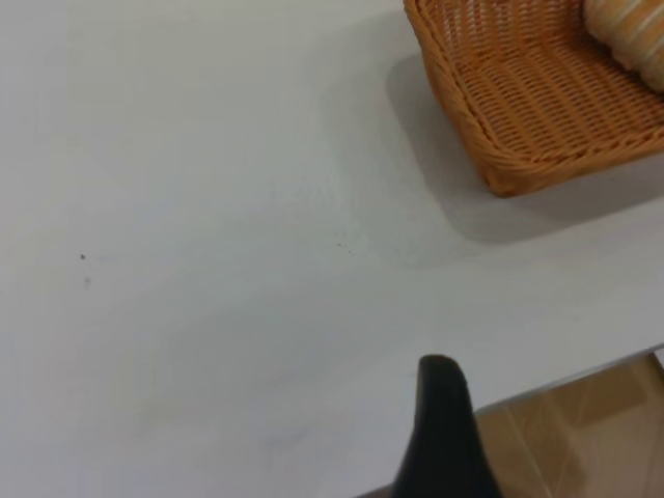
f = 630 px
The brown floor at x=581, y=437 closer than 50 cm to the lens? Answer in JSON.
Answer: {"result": false}
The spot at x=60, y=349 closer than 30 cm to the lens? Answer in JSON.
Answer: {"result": false}
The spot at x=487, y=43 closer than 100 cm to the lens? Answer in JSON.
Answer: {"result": true}
